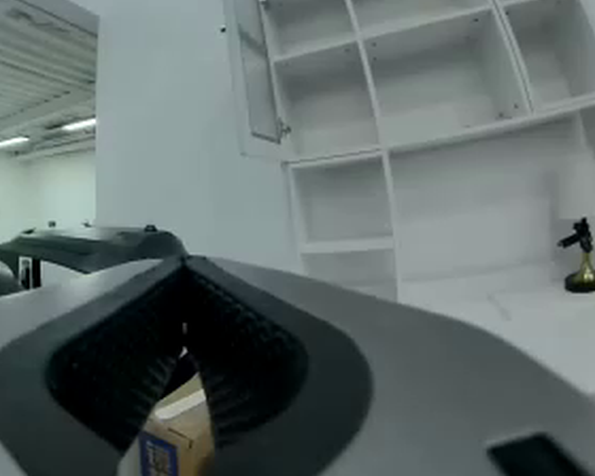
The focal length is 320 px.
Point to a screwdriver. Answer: I can't see the screwdriver here.
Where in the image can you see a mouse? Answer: I don't see the mouse anywhere in the frame.
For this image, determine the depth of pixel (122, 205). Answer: Maybe 60.2 in.
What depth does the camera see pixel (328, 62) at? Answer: I'd say 41.2 in.
